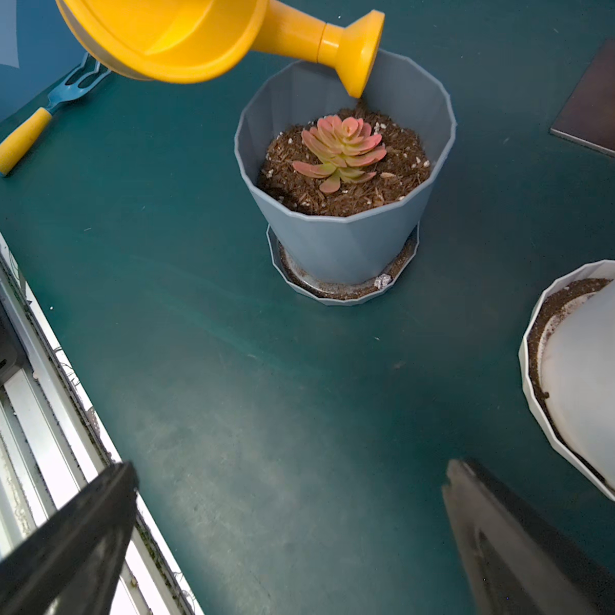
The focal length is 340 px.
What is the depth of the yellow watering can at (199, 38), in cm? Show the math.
Real size ≈ 15.6 cm
Endpoints: (70, 28), (377, 54)
Apparent size = √((377 - 70)² + (54 - 28)²) = 308 px
Depth = focal length · real size / apparent size = 340 · 15.6 / 308 = 17.2 cm
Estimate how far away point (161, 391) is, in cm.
30.7
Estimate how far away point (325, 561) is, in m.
0.241
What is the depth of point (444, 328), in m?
0.289
